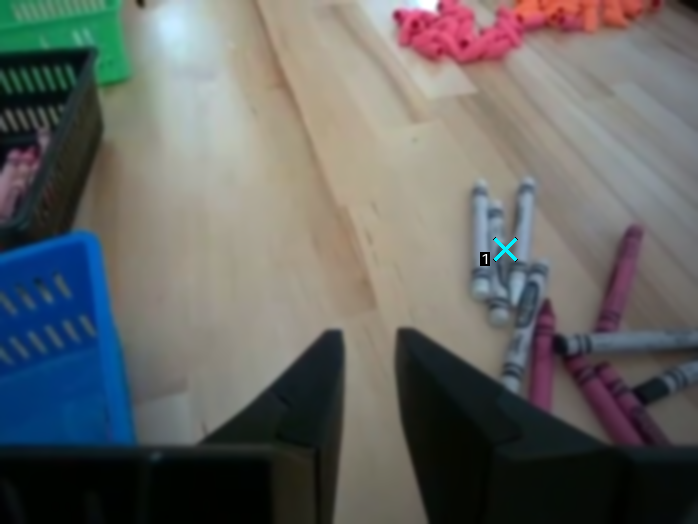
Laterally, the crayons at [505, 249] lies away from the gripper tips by 81 mm right.
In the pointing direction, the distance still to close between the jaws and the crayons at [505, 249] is 138 mm.
